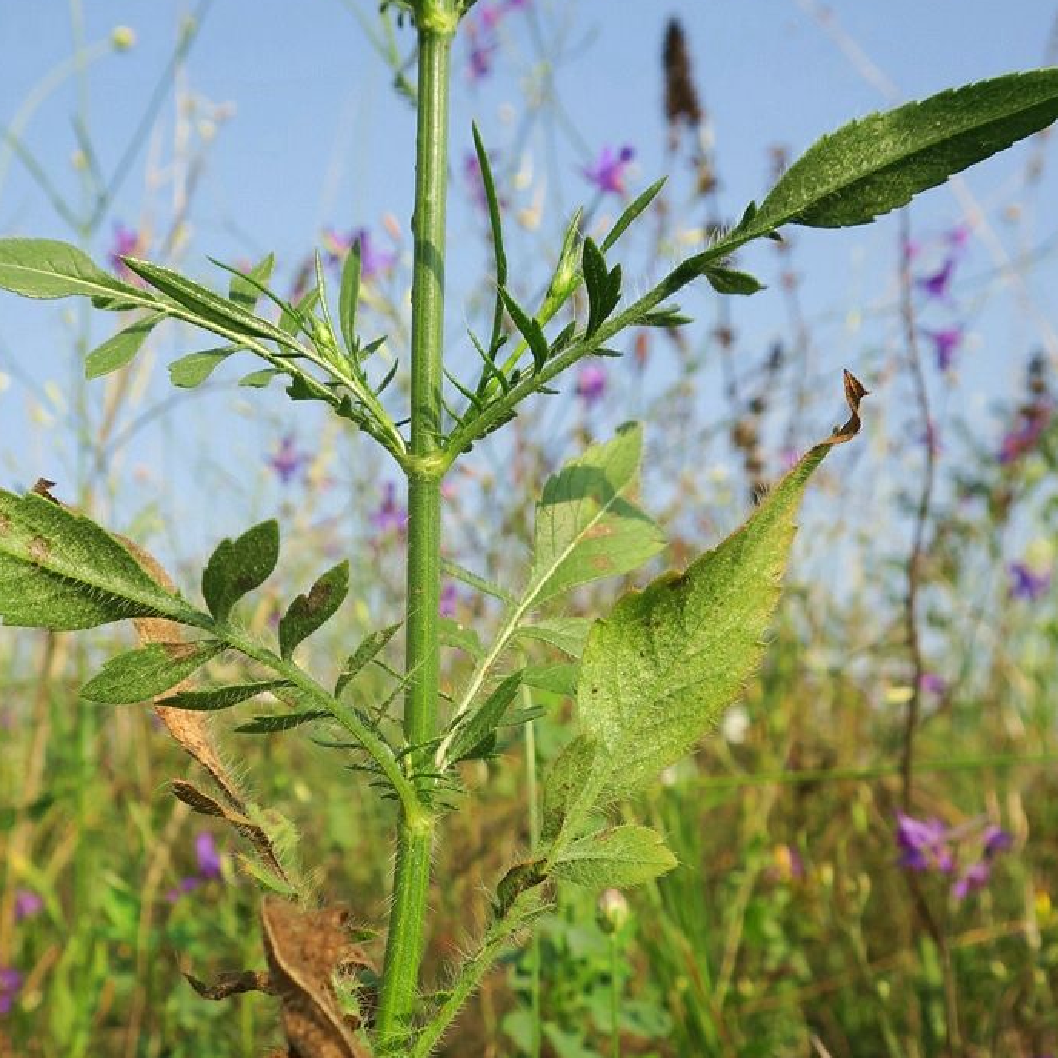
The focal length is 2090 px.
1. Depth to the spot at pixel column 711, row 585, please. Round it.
34cm
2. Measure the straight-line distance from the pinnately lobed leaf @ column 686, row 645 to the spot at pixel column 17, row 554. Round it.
11cm
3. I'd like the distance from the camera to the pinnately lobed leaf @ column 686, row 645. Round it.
34cm
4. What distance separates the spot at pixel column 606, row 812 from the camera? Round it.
35cm
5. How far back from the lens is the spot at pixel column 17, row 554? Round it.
33cm
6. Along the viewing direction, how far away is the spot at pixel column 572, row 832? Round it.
34cm
